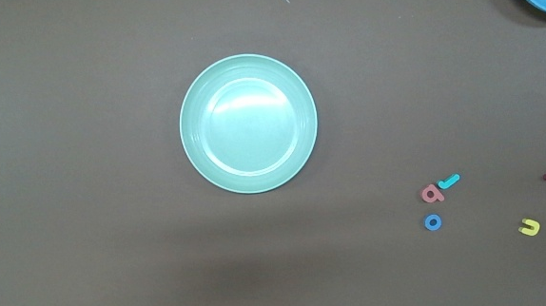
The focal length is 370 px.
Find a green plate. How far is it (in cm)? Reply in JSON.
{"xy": [247, 123], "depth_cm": 54.6}
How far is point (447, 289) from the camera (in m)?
0.576
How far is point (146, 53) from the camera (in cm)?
54.2
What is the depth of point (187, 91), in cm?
52.3
